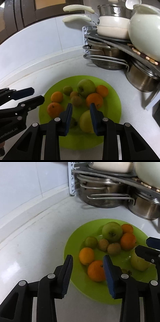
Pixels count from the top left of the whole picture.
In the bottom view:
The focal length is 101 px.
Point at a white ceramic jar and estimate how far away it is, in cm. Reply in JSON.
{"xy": [158, 168], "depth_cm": 16.6}
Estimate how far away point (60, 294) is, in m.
0.065
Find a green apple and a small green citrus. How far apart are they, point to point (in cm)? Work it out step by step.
Green apple: pixel (112, 231), depth ≈ 21.8 cm
Small green citrus: pixel (90, 242), depth ≈ 21.7 cm
Gap in the image plane ≈ 5.2 cm
Depth gap = 21.8 − 21.7 = 0.1 cm
Total distance = √(gap in the image plane² + depth gap²) = √(5.2² + 0.1²) = 5.2 cm
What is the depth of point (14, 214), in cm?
25.1
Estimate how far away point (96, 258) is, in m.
0.210
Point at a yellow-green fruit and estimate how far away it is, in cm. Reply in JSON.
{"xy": [140, 263], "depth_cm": 16.6}
